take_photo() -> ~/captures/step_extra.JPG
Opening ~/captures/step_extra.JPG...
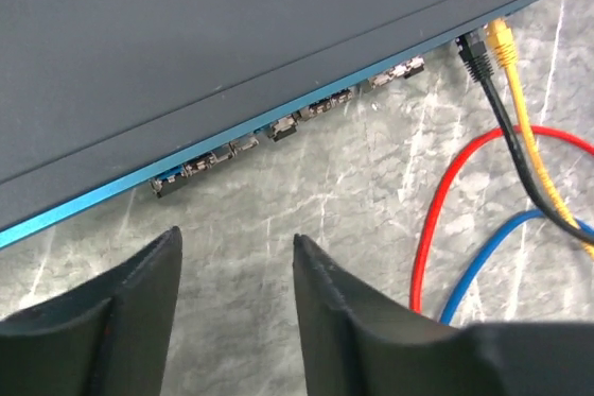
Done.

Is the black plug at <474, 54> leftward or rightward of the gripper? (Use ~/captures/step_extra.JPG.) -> Right
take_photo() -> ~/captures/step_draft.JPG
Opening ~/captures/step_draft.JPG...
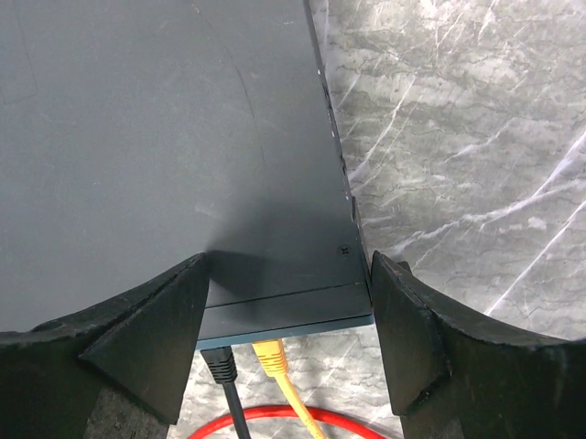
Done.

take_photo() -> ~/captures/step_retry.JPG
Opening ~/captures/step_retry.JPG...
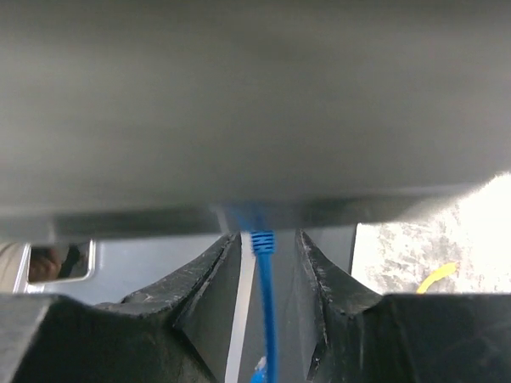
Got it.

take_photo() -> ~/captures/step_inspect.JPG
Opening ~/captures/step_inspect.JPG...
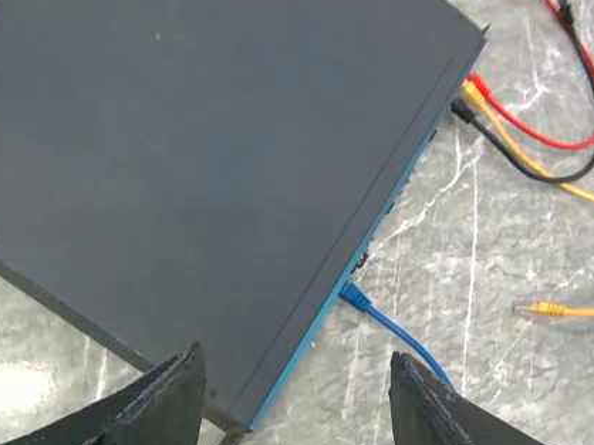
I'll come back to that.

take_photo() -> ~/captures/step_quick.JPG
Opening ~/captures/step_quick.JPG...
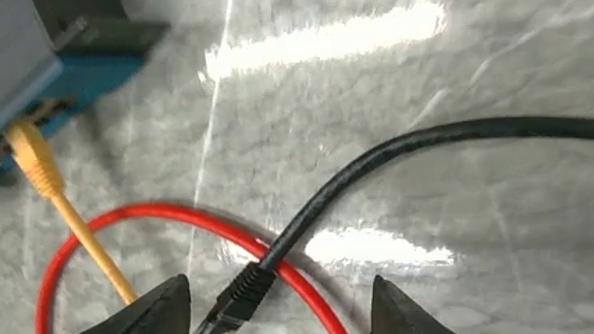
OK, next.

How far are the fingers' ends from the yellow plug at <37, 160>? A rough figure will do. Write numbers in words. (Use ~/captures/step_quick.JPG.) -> Thirteen centimetres
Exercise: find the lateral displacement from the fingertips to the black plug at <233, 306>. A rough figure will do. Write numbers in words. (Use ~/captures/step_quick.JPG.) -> Left by two centimetres
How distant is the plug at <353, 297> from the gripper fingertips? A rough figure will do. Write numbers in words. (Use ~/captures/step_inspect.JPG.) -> Twenty-eight centimetres
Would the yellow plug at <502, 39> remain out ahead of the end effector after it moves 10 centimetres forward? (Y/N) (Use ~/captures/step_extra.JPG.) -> Y
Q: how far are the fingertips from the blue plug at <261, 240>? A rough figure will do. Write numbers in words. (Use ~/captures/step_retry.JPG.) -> One centimetre
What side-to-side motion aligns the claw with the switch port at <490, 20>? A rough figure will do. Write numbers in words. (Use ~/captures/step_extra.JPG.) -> Right by fourteen centimetres
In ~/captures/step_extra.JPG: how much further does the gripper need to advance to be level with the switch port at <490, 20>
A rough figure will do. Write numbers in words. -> Fifteen centimetres
